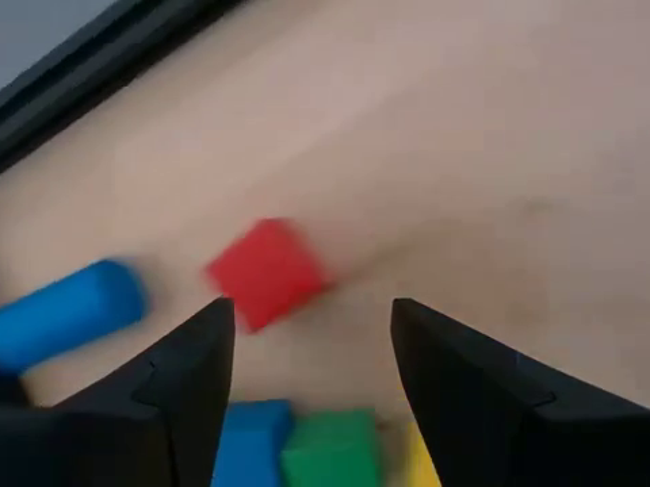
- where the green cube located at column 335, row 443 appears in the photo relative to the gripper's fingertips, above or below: below
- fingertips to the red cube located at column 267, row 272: 4.1 centimetres
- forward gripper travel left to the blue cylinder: 5.4 centimetres
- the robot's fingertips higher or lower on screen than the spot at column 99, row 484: higher
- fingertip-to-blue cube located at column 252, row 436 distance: 6.2 centimetres
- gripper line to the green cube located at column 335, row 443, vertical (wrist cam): down by 5.5 centimetres
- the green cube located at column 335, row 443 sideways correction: right by 1.1 centimetres
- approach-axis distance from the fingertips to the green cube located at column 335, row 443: 1.8 centimetres
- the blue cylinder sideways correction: left by 9.2 centimetres
